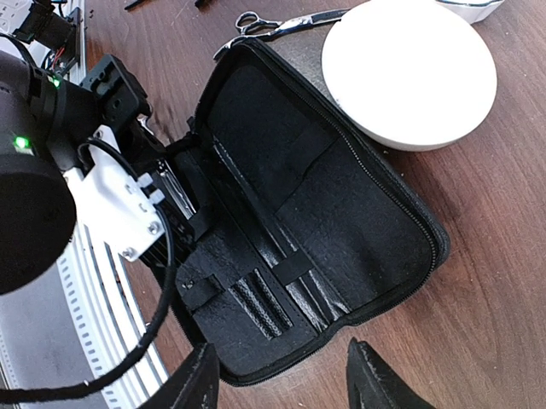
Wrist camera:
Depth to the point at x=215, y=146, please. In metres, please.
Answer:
Looks like 0.245 m.
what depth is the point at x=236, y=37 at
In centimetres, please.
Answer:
Maybe 27.1 cm.
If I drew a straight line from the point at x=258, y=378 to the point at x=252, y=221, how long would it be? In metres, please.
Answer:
Around 0.128 m, point to point.
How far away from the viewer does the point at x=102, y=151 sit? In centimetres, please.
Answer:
I'd estimate 14.7 cm.
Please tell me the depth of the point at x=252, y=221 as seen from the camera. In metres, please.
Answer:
Its depth is about 0.228 m.
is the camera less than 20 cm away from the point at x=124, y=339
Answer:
no
